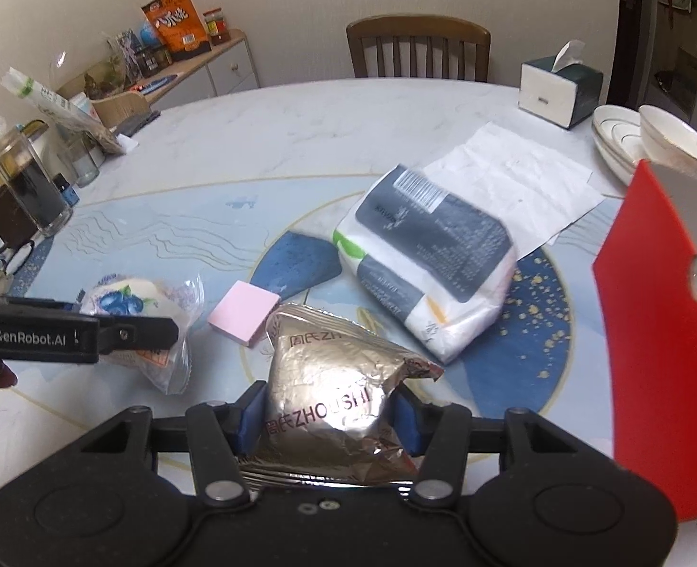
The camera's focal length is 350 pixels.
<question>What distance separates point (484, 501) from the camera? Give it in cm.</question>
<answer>~5.0 cm</answer>
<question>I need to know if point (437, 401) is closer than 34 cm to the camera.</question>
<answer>yes</answer>
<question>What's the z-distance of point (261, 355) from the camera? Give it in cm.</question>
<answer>~23.2 cm</answer>
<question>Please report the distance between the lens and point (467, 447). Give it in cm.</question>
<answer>~7.2 cm</answer>
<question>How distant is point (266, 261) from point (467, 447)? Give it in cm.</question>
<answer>~24.2 cm</answer>
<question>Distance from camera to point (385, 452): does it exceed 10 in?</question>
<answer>no</answer>
